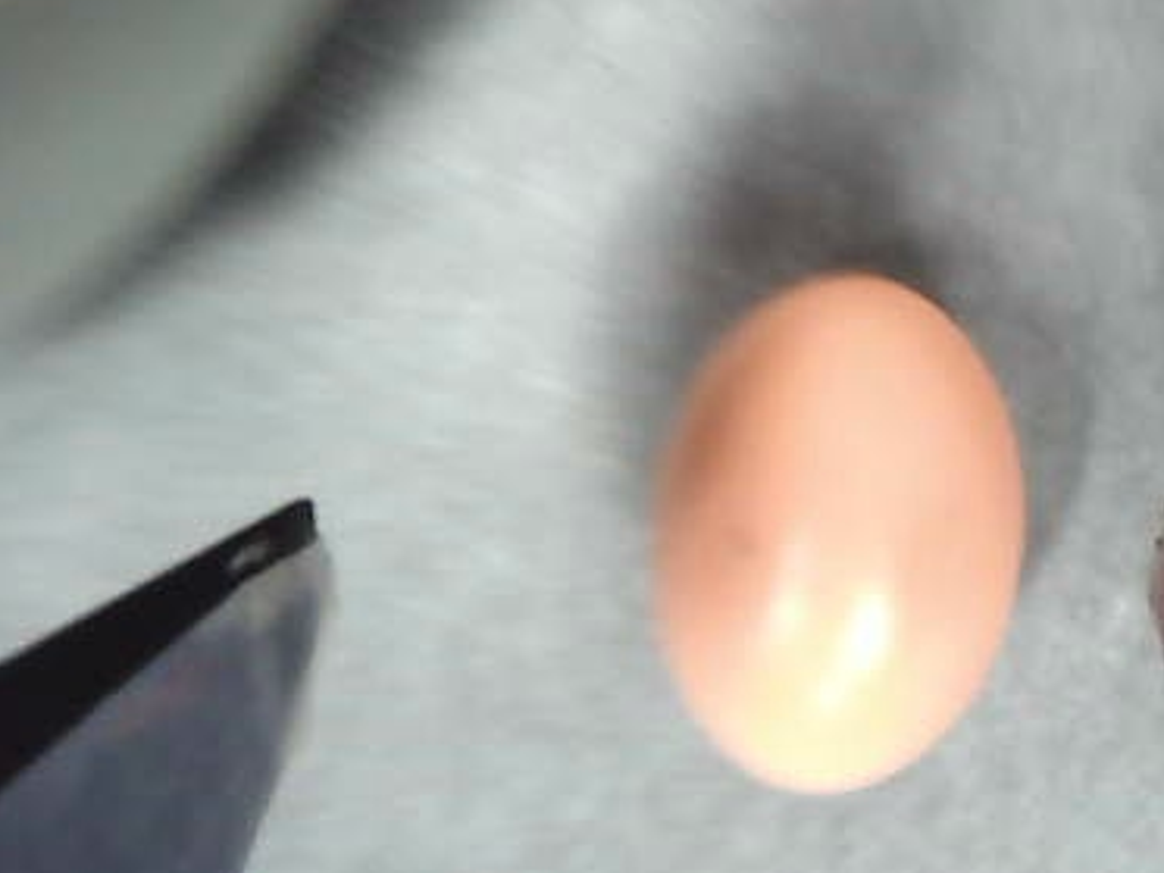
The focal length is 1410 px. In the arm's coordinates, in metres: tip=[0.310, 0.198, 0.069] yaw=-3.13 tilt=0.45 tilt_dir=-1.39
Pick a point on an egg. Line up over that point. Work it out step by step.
Egg: at (843, 527)
Going straight down, the gripper lands at: (759, 512)
Offset right in the image ≈ 0.010 m
Offset up in the image ≈ -0.002 m
Image right, in the arm's axes = (cos(yaw), sin(yaw)) = (cos(-3.13), sin(-3.13)) = (-1.000, -0.012)
Image up, in the arm's axes = (-sin(yaw), cos(yaw)) = (0.012, -1.000)
Move = offset right × image right + offset up × image up = 0.010 × (-1.000, -0.012) + (-0.002) × (0.012, -1.000) = (-0.010, 0.002) m
New position = tip + move = (0.310, 0.198) + (-0.010, 0.002) = (0.300, 0.200) m
Length of the move = √((-0.010)² + 0.002²) = 0.010 m
Lined up to begin with (within 0.02 m)? 0.010 < 0.02, so yes
